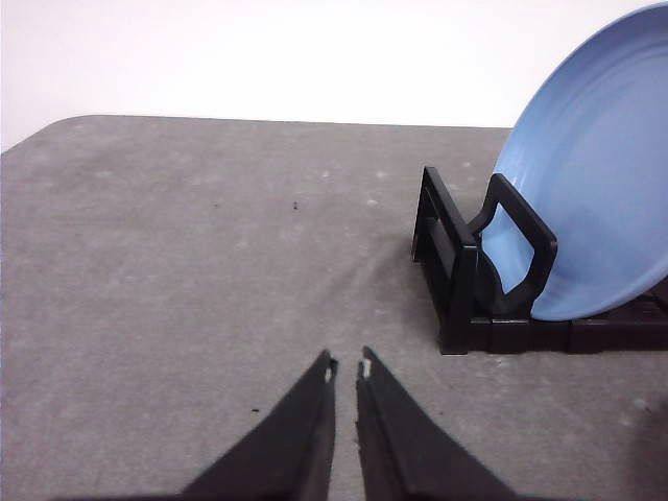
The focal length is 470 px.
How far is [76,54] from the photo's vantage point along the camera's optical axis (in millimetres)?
679

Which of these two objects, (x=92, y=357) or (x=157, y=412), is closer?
(x=157, y=412)

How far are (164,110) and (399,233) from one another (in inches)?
18.74

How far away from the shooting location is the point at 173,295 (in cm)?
34.0

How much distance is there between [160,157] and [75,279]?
0.845 feet

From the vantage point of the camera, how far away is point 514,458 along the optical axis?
0.782 ft

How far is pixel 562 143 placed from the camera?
0.364 m

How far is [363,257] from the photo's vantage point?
0.395 meters

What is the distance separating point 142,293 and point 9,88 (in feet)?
1.867

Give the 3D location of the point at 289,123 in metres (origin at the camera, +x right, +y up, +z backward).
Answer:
(-0.087, 0.191, -0.716)

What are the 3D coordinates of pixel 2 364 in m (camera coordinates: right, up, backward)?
(-0.202, -0.067, -0.278)

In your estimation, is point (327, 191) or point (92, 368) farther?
point (327, 191)

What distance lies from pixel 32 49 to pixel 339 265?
606 millimetres

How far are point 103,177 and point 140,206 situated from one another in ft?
0.291

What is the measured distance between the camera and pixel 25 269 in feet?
1.186

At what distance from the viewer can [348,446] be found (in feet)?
0.788

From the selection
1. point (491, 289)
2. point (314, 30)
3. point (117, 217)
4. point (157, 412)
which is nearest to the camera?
point (157, 412)

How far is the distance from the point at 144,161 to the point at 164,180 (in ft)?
0.218

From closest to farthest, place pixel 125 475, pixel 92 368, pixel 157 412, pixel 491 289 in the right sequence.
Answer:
1. pixel 125 475
2. pixel 157 412
3. pixel 92 368
4. pixel 491 289

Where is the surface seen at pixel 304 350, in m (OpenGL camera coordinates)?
(-0.027, -0.063, -0.298)

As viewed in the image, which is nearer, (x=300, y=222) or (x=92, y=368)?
(x=92, y=368)

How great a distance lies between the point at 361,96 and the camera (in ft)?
2.349

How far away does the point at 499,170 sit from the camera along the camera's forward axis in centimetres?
39.5
